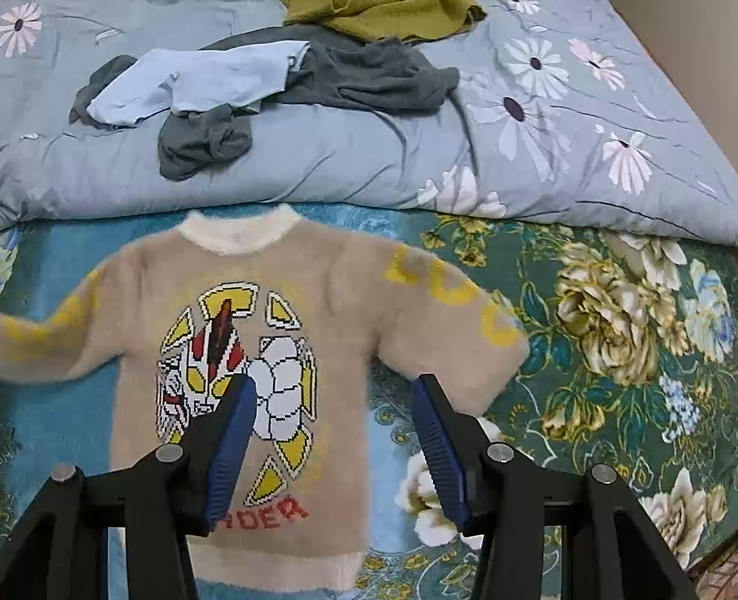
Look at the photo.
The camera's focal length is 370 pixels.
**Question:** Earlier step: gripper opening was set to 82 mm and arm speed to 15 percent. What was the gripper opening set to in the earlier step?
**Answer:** 82 mm

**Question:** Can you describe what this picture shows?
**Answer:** Two black gripper jaws are over a fuzzy sweater spread on a flowery cloth, with some loose clothes lying on a floral quilt behind it.

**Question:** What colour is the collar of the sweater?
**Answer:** The collar is cream white.

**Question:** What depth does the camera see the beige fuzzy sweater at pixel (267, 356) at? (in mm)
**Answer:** Roughly 388 mm.

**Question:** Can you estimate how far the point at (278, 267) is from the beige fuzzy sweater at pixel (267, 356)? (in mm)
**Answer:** About 103 mm, straight-line.

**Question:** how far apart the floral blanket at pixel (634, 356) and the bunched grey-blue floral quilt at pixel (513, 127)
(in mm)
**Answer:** Approximately 374 mm.

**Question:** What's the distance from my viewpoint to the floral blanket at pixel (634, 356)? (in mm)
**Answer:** Estimated at 430 mm.

